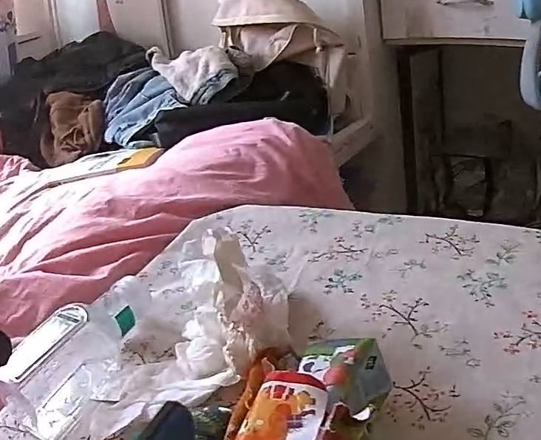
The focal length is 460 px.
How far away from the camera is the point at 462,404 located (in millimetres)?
246

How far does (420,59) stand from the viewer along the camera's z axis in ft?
4.163

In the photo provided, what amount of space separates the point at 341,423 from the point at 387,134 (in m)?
1.075

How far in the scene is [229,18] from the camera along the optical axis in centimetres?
104.0

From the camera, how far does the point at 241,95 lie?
99.0cm

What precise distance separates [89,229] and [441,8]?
2.899ft

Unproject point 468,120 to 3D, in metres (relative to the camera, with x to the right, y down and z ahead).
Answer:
(0.670, -0.366, 1.459)

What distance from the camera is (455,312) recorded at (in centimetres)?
32.9

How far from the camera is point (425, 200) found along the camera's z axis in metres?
1.315

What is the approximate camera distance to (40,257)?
49.8 centimetres

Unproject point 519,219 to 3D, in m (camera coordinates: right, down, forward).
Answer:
(0.727, -0.016, 1.198)

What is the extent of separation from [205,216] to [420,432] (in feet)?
1.326

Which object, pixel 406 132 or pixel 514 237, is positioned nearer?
pixel 514 237

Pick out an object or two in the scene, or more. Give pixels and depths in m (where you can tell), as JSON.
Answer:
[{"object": "tissues", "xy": [208, 315]}, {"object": "green carton", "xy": [349, 367], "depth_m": 0.226}]

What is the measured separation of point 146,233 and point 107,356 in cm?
19.1

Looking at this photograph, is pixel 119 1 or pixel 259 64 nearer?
pixel 259 64

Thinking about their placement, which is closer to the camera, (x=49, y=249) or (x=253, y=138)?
(x=49, y=249)

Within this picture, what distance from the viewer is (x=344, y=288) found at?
15.34 inches
